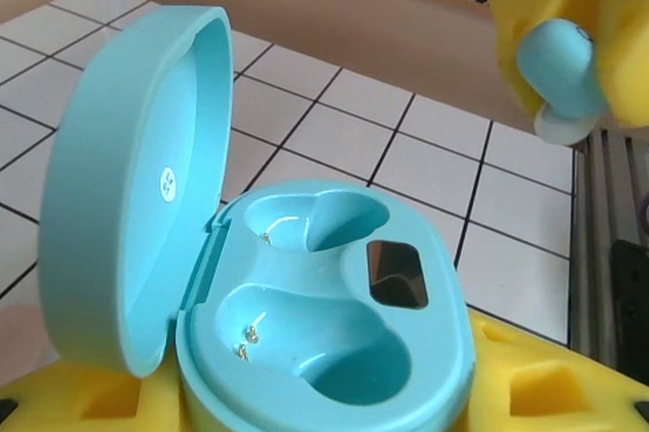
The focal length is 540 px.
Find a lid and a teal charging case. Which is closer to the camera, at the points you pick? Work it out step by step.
Lid: at (114, 251), depth ≈ 5.5 cm
Teal charging case: at (310, 307), depth ≈ 7.6 cm
Compare the depths: 5.5 < 7.6
Closer to the camera: lid
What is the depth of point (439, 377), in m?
0.064
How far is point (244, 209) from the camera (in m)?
0.095
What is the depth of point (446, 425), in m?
0.062
